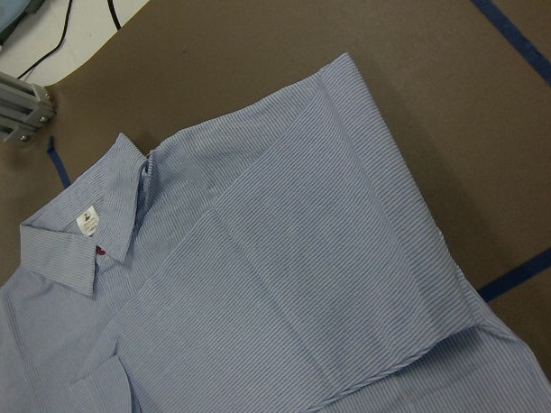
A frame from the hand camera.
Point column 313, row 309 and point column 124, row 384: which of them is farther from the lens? point column 124, row 384
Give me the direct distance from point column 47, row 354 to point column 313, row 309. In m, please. 0.289
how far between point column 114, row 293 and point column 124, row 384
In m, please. 0.082
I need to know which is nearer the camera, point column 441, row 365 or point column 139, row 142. point column 441, row 365
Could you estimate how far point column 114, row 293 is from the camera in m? 0.399
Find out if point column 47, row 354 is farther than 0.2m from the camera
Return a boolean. true
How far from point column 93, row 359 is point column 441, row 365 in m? 0.309
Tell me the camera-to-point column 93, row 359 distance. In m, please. 0.397
